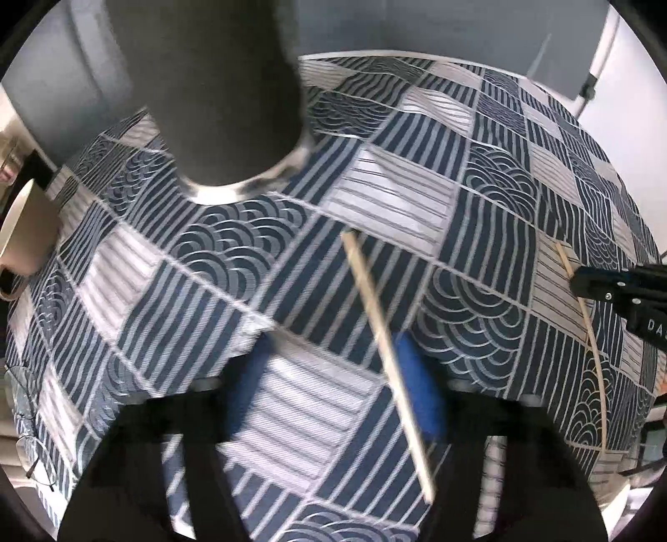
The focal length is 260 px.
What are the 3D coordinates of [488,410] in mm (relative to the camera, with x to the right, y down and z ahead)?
(50, 44, 61)

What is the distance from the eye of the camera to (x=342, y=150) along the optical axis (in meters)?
0.18

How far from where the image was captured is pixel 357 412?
111 millimetres

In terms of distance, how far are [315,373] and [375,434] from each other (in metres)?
0.04

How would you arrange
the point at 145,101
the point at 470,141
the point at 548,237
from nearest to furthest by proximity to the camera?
the point at 145,101 → the point at 548,237 → the point at 470,141

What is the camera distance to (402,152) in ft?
0.59

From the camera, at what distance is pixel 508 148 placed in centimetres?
19.2

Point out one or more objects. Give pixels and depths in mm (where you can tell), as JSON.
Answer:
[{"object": "blue-and-white patterned tablecloth", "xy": [492, 242], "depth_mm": 148}, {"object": "beige mug", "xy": [25, 234]}, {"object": "tall dark cylindrical holder", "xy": [217, 92], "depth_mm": 94}]

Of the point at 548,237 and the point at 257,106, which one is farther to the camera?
the point at 548,237

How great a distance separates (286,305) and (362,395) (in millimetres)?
60

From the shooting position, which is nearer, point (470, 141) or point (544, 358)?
point (544, 358)

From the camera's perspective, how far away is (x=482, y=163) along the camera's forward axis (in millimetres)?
178

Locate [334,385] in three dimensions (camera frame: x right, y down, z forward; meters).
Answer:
(0.001, 0.055, 0.116)

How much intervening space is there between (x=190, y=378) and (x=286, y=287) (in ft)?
0.25

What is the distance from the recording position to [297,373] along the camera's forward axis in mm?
119

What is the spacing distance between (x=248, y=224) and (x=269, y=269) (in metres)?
0.04

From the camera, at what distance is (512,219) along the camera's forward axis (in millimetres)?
156

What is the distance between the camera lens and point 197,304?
5.20 inches
